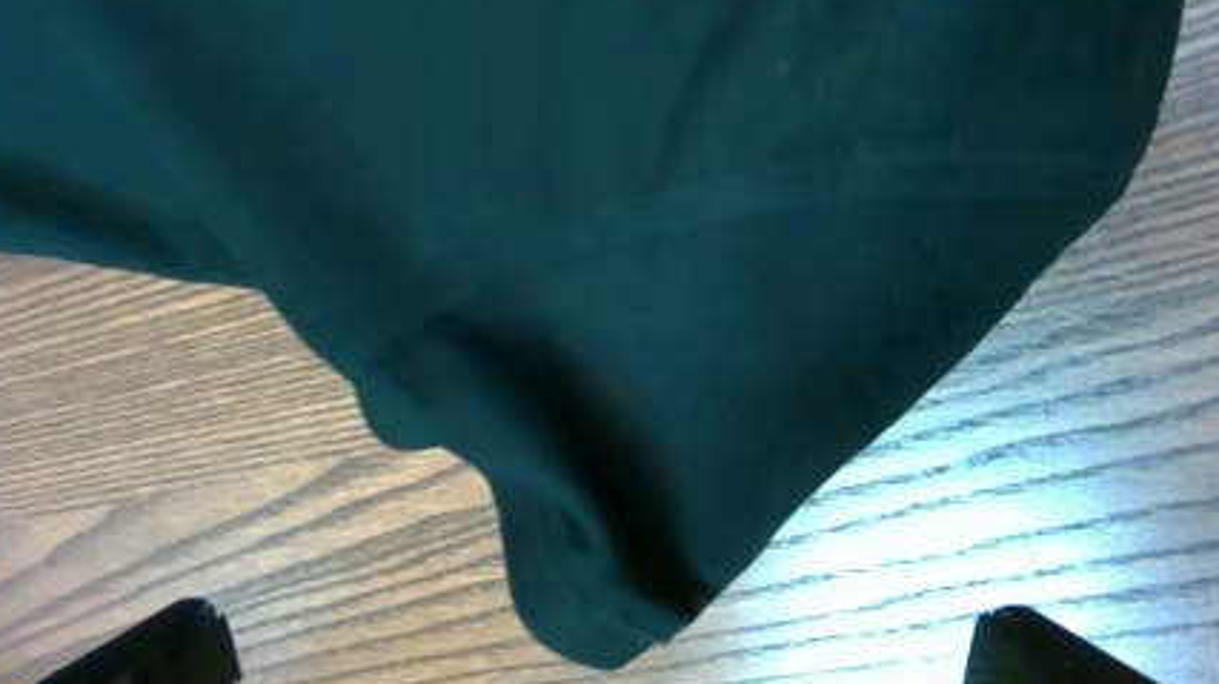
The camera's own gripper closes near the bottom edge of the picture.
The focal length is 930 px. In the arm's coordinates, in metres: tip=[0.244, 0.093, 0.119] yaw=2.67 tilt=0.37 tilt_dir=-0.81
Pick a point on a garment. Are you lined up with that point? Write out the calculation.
Garment: at (642, 98)
Spot straight below the gripper: (790, 317)
Error right in the image ≈ -0.034 m
Error up in the image ≈ 0.045 m
Image right, in the arm's axes = (cos(yaw), sin(yaw)) = (cos(2.67), sin(2.67)) = (-0.891, 0.454)
Image up, in the arm's axes = (-sin(yaw), cos(yaw)) = (-0.454, -0.891)
Move = error right * image right + error up * image up = -0.034 * (-0.891, 0.454) + 0.045 * (-0.454, -0.891) = (0.010, -0.056) m
Goal = tip + move = (0.244, 0.093) + (0.010, -0.056) = (0.254, 0.037) m
Distance to move = sqrt(0.010^2 + (-0.056)^2) = 0.057 m
Lined up (within 0.02 m)? 0.057 >= 0.02, so no
